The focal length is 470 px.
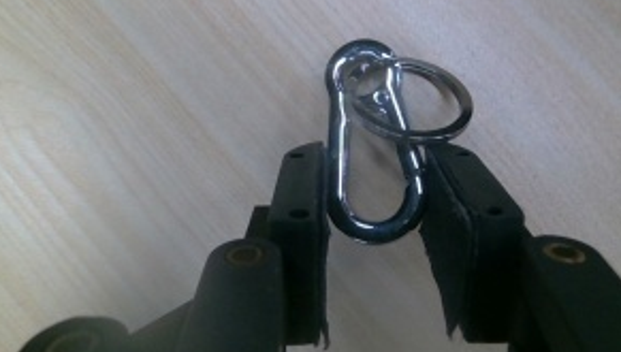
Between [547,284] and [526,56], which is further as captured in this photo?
[526,56]

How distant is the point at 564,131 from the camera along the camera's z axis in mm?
116

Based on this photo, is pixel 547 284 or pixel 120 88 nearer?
pixel 547 284

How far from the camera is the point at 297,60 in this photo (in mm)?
121

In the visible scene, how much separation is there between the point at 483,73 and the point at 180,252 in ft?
0.311

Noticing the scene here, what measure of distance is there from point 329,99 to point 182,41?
0.048m

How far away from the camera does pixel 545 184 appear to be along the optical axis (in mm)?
118

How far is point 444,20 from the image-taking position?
11.6cm

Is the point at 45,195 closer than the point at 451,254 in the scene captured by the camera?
No

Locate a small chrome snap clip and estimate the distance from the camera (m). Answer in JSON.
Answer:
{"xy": [372, 148], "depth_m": 0.106}

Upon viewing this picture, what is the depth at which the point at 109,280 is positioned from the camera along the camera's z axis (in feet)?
0.444

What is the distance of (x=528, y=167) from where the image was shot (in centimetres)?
11.8

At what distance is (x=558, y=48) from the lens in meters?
0.113

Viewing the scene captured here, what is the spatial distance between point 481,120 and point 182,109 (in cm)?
7.9

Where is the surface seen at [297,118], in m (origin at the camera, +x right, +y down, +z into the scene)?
(-0.003, -0.015, 0.123)

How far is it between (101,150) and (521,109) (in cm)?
11.4

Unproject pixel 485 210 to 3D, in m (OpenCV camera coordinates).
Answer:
(0.028, 0.005, 0.073)

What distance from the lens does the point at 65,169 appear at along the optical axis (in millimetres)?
133

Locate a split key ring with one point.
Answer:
(421, 99)
